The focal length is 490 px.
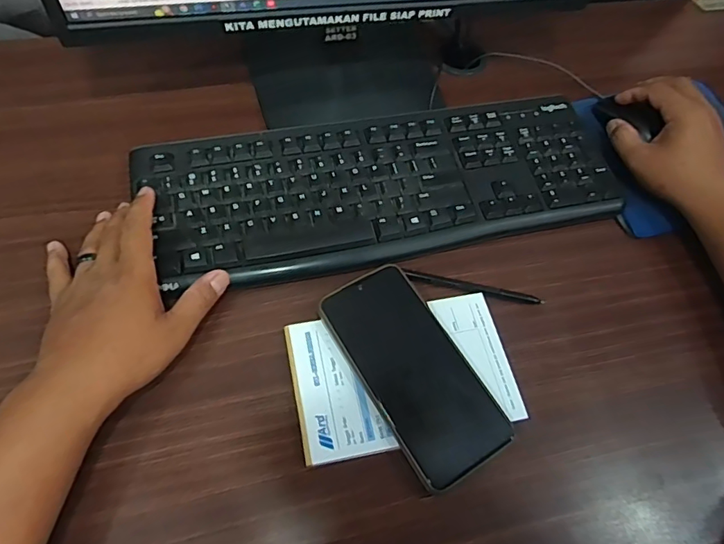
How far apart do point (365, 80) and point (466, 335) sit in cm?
29.7

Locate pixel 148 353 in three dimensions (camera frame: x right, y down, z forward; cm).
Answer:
(-14.5, 5.5, 33.3)

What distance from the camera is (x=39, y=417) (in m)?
0.289

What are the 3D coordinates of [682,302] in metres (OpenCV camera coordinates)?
(0.283, 0.027, 0.434)

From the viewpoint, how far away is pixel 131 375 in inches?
12.81

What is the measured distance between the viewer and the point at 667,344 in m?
0.416

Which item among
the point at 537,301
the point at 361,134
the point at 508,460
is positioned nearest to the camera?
the point at 508,460

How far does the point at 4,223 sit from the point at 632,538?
21.17 inches

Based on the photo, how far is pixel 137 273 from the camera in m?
0.346

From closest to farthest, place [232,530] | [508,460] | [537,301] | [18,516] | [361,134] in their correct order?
[18,516], [232,530], [508,460], [537,301], [361,134]

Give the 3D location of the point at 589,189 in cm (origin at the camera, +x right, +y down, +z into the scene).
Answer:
(21.5, -7.8, 46.4)

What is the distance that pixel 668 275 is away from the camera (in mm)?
449

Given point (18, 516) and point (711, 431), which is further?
point (711, 431)

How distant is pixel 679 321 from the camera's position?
426 millimetres

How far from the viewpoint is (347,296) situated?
0.389m

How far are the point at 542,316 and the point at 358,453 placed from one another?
19.3 cm

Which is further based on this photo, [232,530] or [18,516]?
[232,530]

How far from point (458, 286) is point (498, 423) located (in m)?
0.117

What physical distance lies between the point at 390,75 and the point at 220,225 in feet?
0.852

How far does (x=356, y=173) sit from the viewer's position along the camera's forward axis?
445 millimetres

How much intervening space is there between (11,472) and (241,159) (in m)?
0.284

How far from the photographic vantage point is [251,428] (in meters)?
0.352

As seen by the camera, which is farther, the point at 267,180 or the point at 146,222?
the point at 267,180
